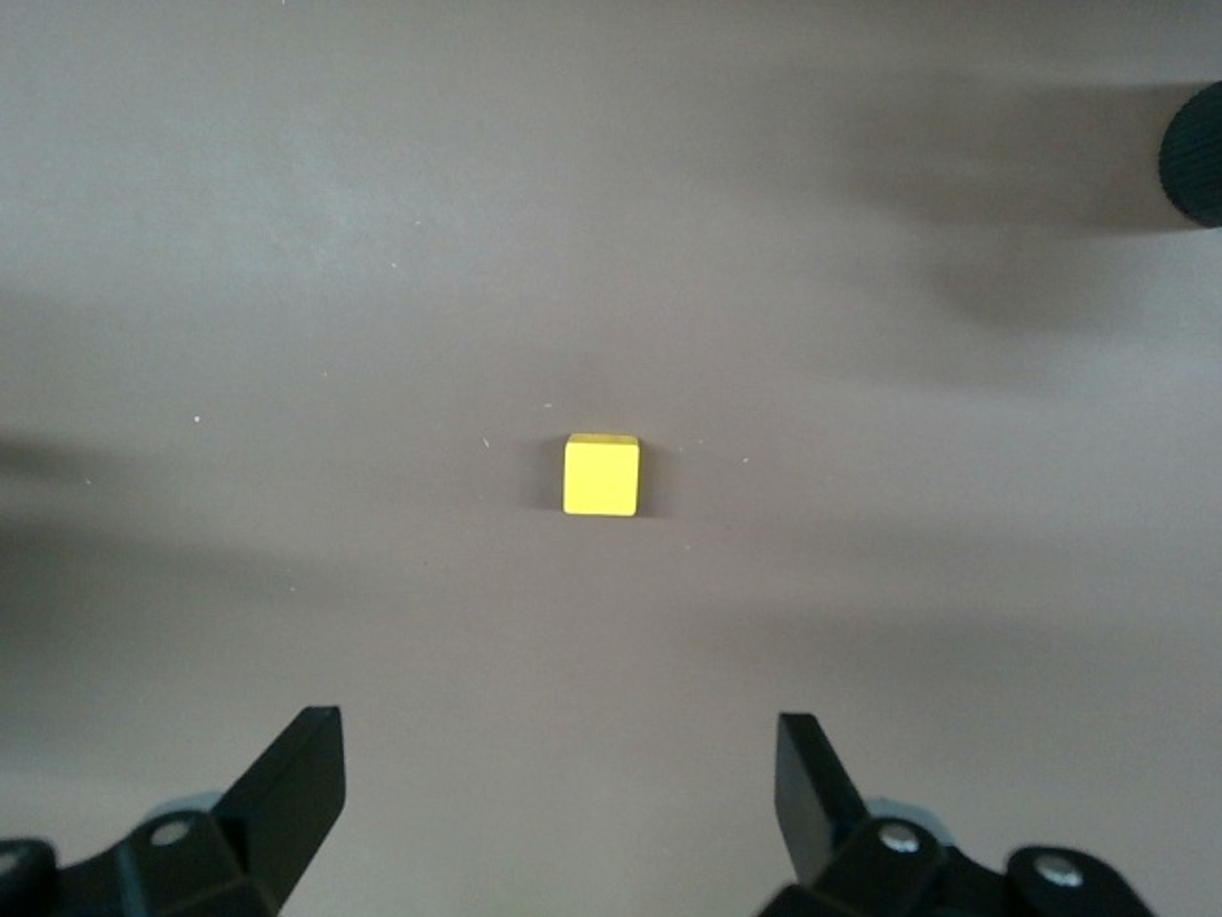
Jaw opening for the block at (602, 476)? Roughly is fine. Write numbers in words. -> Five centimetres
